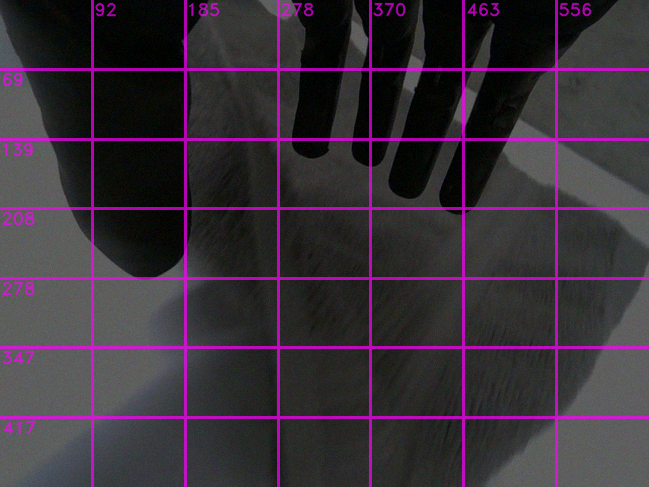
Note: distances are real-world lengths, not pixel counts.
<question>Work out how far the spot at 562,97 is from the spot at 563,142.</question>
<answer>62 mm.</answer>
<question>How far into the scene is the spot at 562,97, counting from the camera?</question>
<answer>559 mm.</answer>
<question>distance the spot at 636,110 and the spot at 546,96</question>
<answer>109 mm.</answer>
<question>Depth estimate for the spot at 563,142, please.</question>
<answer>575 mm.</answer>
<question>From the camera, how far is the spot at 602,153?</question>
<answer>553 mm.</answer>
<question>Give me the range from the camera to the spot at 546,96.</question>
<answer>570 mm.</answer>
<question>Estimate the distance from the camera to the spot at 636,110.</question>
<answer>516 mm.</answer>
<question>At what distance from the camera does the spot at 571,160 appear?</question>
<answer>530 mm.</answer>
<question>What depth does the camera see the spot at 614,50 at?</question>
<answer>509 mm.</answer>
